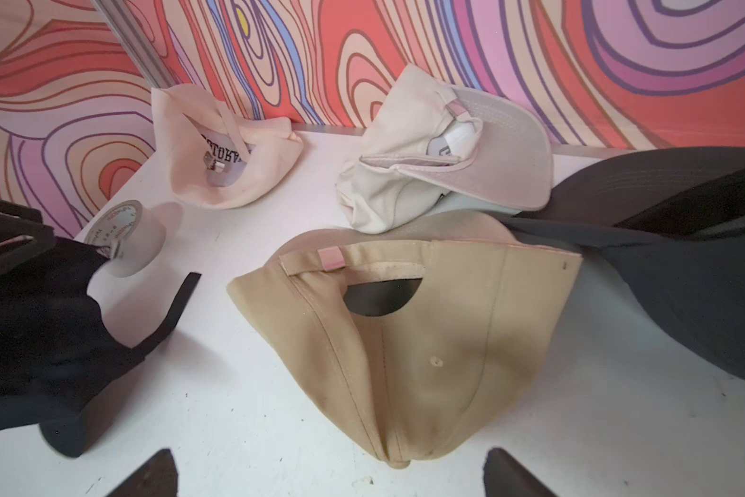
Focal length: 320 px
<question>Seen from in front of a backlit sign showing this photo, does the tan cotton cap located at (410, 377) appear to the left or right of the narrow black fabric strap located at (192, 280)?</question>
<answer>right</answer>
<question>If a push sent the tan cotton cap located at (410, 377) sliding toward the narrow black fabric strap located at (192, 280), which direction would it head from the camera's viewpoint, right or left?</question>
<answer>left</answer>
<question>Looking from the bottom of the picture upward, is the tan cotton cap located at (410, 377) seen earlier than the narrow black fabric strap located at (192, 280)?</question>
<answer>yes</answer>
